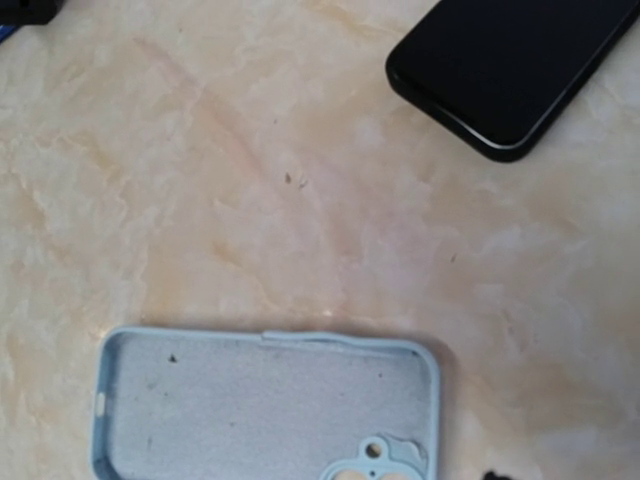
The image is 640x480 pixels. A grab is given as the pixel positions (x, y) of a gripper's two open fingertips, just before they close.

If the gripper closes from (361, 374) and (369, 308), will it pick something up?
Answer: Yes

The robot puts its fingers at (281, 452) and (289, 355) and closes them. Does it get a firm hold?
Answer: No

